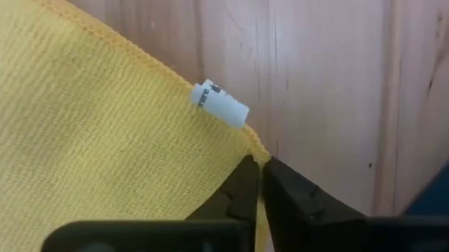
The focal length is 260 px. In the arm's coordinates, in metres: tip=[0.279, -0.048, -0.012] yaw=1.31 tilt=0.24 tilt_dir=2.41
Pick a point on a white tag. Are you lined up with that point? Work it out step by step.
White tag: at (220, 104)
Going straight down, the gripper lands at: (258, 163)
Error right in the picture ≈ -0.016 m
Error up in the picture ≈ 0.026 m
Picture right, in the arm's axes = (cos(yaw), sin(yaw)) = (cos(1.31), sin(1.31)) = (0.258, 0.966)
Picture up, in the arm's axes = (-sin(yaw), cos(yaw)) = (-0.966, 0.258)
Move = error right × picture right + error up × picture up = -0.016 × (0.258, 0.966) + 0.026 × (-0.966, 0.258) = (-0.029, -0.009) m
Goal = tip + move = (0.279, -0.048) + (-0.029, -0.009) = (0.250, -0.057) m
Length of the move = √((-0.029)² + (-0.009)²) = 0.030 m
Lined up (within 0.02 m)? 0.030 ≥ 0.02, so no
